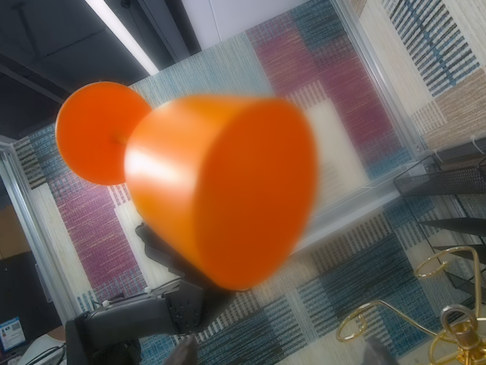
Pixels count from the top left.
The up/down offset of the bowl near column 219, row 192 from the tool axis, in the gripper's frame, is 34 mm up.
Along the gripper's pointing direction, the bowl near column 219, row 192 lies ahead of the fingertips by 37 mm.
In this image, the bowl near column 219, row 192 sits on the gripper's left.
